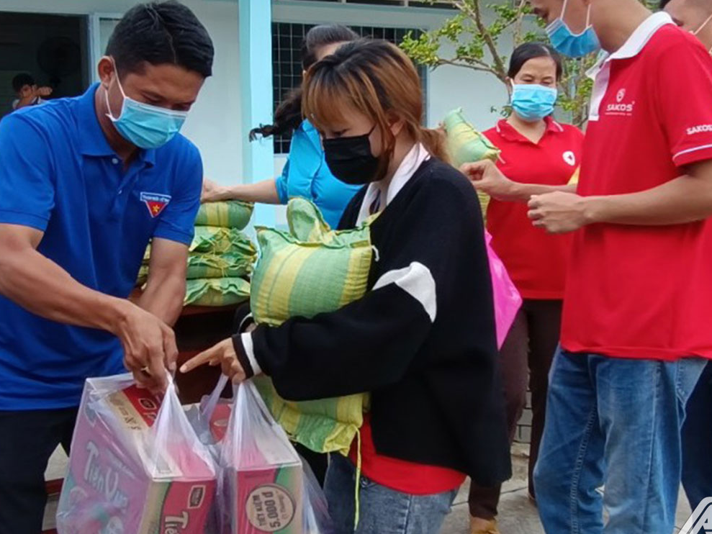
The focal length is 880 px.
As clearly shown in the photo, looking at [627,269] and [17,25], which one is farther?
[17,25]

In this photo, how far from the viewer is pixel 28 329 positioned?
2.09 meters

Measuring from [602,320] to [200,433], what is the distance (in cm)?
102

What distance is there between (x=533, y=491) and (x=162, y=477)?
2578mm

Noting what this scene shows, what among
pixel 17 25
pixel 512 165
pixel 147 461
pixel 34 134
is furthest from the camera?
pixel 17 25

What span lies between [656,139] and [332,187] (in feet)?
4.04

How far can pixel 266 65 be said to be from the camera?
763cm

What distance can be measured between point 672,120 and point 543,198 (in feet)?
1.16

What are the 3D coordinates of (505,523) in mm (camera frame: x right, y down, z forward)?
(642, 1099, 3758)

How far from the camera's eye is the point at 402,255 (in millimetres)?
1765

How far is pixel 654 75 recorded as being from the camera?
2.09 metres

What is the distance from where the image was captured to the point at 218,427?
197 centimetres

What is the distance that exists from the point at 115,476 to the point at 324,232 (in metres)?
0.66

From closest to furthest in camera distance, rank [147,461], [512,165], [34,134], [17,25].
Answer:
[147,461], [34,134], [512,165], [17,25]

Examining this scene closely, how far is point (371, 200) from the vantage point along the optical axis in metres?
2.05

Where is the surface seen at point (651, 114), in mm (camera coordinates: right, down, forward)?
(717, -371, 2110)

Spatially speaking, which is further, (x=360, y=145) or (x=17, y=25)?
(x=17, y=25)

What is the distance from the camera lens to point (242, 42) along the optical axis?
770cm

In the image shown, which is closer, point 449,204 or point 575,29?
point 449,204

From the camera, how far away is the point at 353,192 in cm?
300

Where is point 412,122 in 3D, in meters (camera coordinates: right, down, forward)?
(0.12, -0.31, 1.87)

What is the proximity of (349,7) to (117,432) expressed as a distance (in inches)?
306

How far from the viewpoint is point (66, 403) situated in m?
2.15
